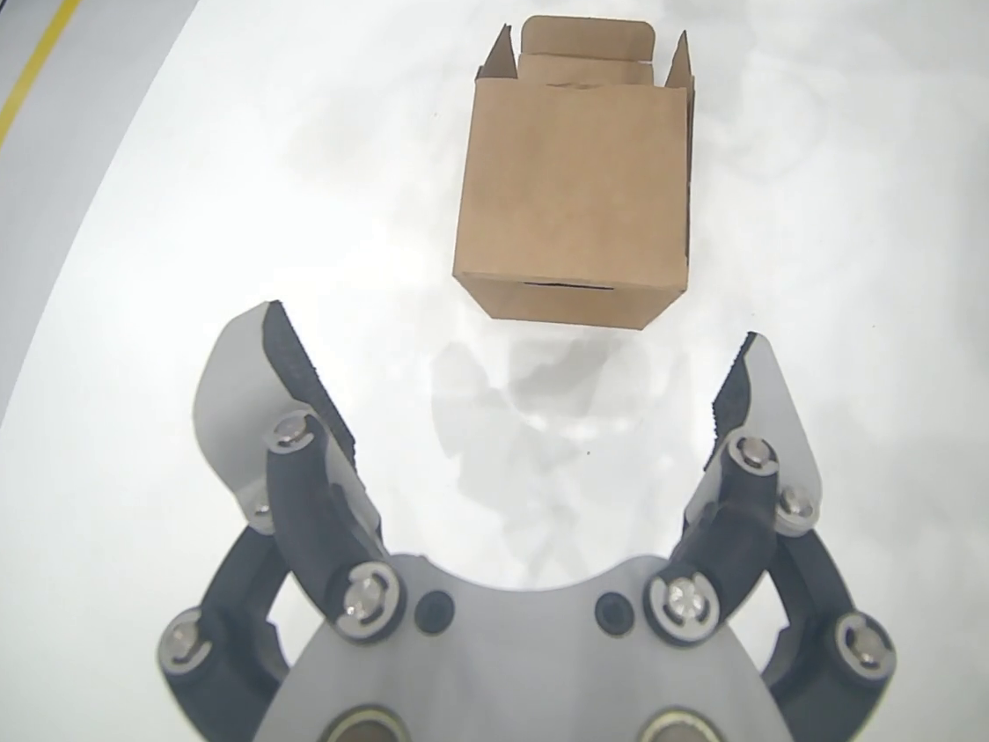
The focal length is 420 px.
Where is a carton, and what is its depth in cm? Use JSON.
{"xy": [575, 194], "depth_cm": 14.9}
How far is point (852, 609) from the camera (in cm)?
6.9
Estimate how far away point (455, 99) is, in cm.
25.2
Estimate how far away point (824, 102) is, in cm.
23.8
